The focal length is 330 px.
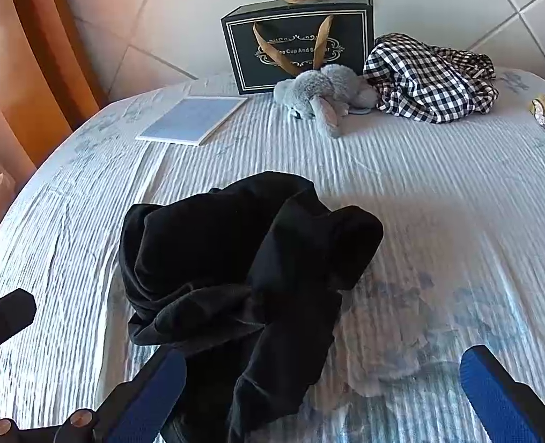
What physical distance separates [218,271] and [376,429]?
0.688 ft

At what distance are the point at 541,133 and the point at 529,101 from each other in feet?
0.418

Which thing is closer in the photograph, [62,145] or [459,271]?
[459,271]

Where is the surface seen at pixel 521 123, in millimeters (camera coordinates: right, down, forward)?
(444, -194, 457)

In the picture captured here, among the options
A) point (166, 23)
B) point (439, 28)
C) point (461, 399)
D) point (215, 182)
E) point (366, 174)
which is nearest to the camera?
point (461, 399)

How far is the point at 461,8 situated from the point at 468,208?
28.13 inches

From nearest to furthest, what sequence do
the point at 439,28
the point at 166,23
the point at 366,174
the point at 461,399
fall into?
the point at 461,399 < the point at 366,174 < the point at 439,28 < the point at 166,23

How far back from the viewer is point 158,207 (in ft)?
1.099

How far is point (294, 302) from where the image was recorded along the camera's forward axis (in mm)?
271

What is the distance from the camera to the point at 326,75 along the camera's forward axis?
1.644 ft

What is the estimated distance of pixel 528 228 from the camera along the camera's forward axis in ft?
1.052

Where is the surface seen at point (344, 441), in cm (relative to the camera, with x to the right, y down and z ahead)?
(5.7, 18.9, 23.3)

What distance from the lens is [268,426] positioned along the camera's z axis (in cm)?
25.7

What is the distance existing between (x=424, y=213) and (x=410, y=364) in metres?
0.188

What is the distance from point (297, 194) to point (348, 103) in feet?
0.903

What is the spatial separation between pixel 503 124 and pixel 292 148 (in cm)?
37.8

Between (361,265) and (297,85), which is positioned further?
(297,85)

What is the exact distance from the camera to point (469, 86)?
0.462 meters

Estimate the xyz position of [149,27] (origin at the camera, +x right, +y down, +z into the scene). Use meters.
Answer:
(-0.392, -0.591, 0.834)

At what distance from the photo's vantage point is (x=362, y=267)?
329 millimetres

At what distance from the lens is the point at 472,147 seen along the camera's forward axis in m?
0.433

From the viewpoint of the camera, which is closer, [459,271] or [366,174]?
[459,271]

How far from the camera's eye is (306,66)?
22.90 inches
